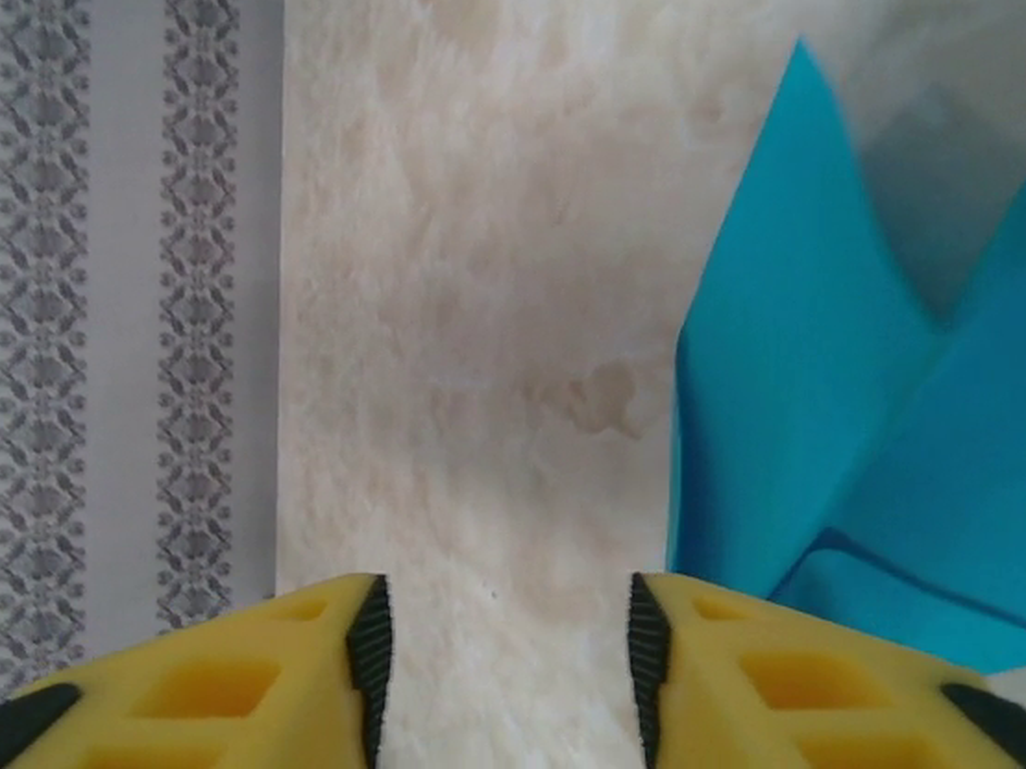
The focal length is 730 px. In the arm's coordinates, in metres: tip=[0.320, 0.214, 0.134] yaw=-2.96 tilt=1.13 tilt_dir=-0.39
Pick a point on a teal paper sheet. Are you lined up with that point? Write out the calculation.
Teal paper sheet: pixel (886, 472)
Where the gripper would land if it went straight down: (1009, 515)
Error right in the image ≈ -0.026 m
Error up in the image ≈ 0.006 m
Image right, in the arm's axes = (cos(yaw), sin(yaw)) = (cos(-2.96), sin(-2.96)) = (-0.984, -0.181)
Image up, in the arm's axes = (-sin(yaw), cos(yaw)) = (0.181, -0.984)
Move = error right × image right + error up × image up = -0.026 × (-0.984, -0.181) + 0.006 × (0.181, -0.984) = (0.027, -0.001) m
Target = tip + move = (0.320, 0.214) + (0.027, -0.001) = (0.347, 0.213) m
Length of the move = √(0.027² + (-0.001)²) = 0.027 m
Lined up (within 0.02 m)? 0.027 ≥ 0.02, so no
